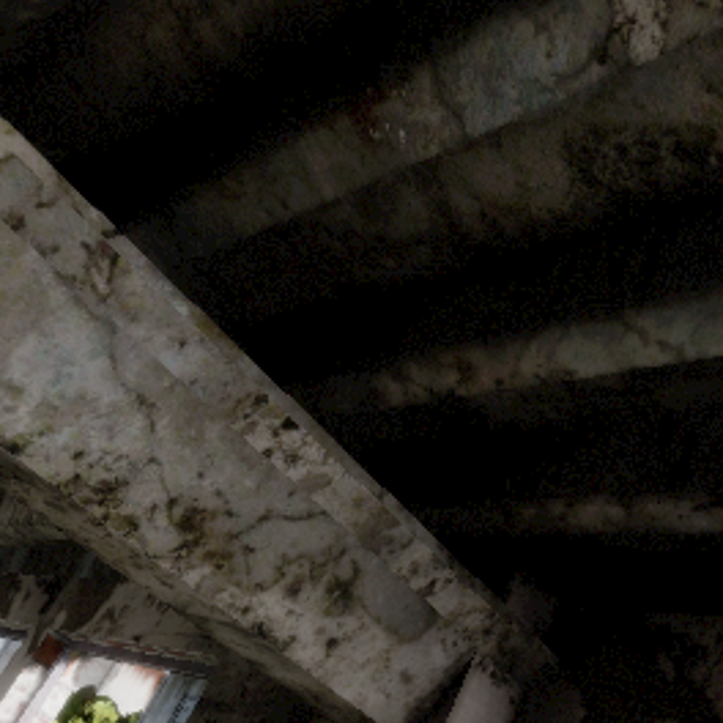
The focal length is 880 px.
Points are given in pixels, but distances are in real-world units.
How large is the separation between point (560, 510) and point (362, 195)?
874 millimetres

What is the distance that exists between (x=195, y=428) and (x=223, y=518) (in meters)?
0.21

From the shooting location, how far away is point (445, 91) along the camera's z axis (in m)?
1.33

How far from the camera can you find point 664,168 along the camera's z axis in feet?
4.72

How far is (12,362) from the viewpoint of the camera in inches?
66.4

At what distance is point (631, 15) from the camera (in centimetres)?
111

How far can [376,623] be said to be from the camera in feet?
6.89

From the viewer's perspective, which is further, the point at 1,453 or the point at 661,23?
the point at 1,453

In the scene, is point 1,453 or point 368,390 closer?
point 1,453

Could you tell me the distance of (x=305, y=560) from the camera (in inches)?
78.5

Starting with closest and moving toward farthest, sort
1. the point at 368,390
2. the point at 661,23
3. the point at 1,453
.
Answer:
1. the point at 661,23
2. the point at 1,453
3. the point at 368,390

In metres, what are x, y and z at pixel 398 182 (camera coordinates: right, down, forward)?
(0.08, -0.34, 1.75)

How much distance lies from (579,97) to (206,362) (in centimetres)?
87

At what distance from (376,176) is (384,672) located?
4.09 feet

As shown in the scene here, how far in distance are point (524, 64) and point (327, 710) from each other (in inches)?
68.2

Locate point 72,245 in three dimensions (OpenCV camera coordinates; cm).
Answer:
(-51, -20, 168)

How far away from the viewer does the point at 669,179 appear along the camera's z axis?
145 cm

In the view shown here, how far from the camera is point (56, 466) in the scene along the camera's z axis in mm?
1739

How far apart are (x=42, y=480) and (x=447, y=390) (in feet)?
2.75

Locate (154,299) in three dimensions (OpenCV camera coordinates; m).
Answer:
(-0.38, -0.10, 1.74)

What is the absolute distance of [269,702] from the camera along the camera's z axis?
3.07 m

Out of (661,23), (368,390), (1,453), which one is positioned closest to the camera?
(661,23)
